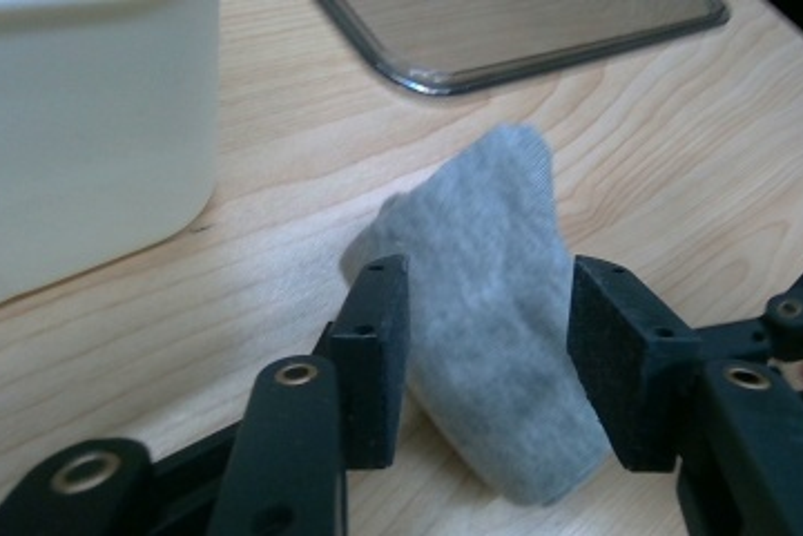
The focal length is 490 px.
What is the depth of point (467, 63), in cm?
21.3
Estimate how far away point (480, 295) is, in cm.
10.3
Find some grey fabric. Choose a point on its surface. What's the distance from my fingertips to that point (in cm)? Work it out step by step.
Where the fingertips would meet: pixel (485, 300), depth ≈ 11.4 cm
Grey fabric: pixel (471, 228), depth ≈ 10.4 cm
Ahead = object depth - fingertip depth = 10.4 - 11.4 = -1.0 cm
Right of the fingertips ≈ -0.4 cm
Down from the fingertips ≈ -1.6 cm
Total distance = √(ahead² + right² + down²) = √((-1.0)² + (-0.4)² + (-1.6)²) = 1.9 cm
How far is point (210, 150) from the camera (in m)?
0.118
